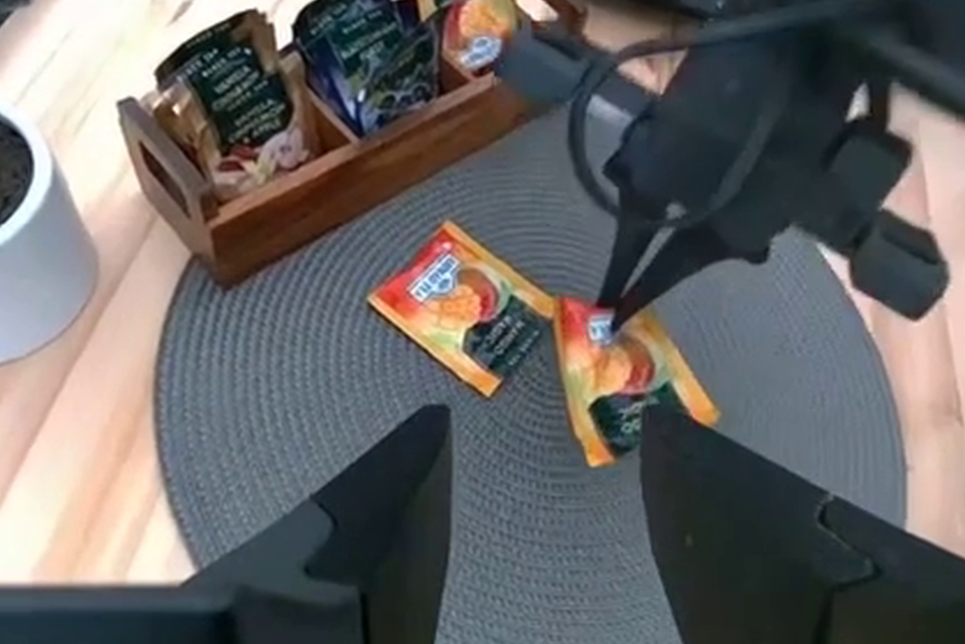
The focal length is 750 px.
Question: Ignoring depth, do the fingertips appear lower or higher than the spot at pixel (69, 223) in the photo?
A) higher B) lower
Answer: B) lower

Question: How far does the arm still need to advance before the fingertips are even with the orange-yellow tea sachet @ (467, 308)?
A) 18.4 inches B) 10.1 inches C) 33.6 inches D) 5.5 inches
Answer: B) 10.1 inches

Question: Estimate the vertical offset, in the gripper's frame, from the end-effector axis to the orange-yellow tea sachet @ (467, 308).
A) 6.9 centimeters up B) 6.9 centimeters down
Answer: B) 6.9 centimeters down

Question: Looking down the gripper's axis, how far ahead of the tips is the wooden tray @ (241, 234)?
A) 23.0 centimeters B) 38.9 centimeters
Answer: A) 23.0 centimeters

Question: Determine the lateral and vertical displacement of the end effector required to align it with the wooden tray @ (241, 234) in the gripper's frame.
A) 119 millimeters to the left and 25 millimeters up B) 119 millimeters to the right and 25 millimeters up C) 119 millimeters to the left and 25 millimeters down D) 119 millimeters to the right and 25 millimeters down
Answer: C) 119 millimeters to the left and 25 millimeters down

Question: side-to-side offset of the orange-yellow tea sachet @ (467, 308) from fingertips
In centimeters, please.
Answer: 1.8 centimeters to the left.

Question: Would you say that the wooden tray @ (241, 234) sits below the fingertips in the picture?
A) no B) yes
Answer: A) no

